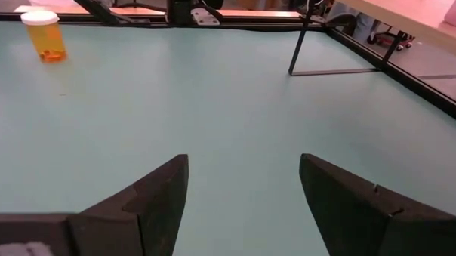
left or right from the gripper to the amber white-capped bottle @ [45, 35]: Left.
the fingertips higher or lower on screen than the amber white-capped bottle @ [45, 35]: Lower.
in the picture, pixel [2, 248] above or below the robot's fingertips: Below.
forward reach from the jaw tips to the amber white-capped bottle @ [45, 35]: 11.2 in.
